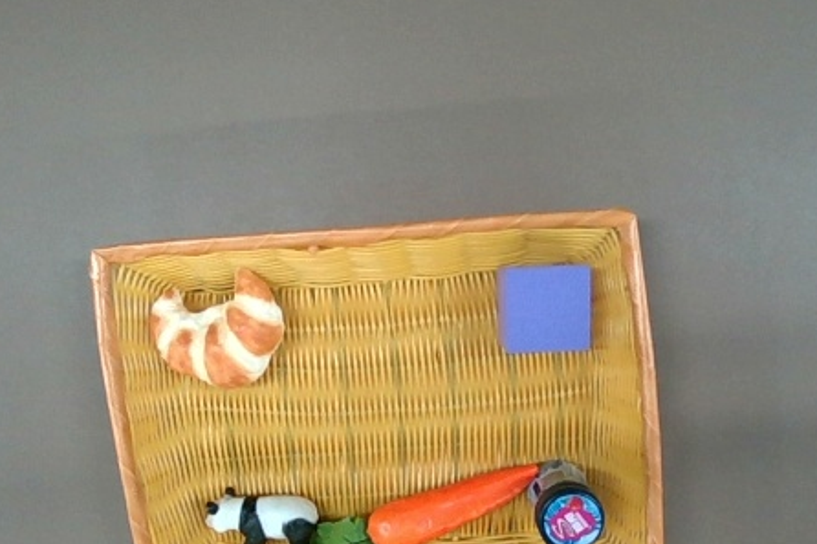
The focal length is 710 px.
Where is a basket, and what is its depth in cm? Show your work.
Position in the image: (391, 396)
Opposite edges: (117, 438), (654, 398)
Span in pixels = sqrt((654 - 117)^2 + (438 - 398)^2) = 538 px
True span ≈ 39.5 cm
Depth = focal length * true span / span in pixels = 710 * 39.5 / 538 = 52.1 cm
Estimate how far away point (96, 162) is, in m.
0.562
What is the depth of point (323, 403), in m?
0.578
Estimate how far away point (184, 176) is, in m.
0.563
